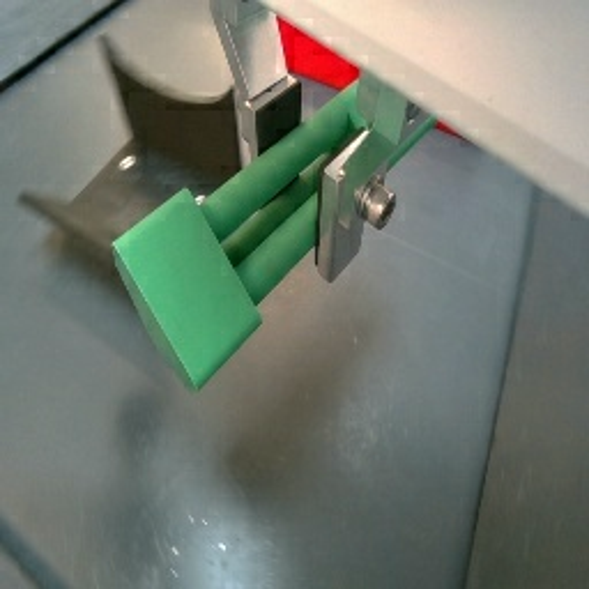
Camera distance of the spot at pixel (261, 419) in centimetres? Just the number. 21.3
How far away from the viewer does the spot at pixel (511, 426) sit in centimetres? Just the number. 19.4
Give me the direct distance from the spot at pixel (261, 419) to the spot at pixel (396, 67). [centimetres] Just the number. 17.2
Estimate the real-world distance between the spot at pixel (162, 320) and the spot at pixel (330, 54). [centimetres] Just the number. 31.4
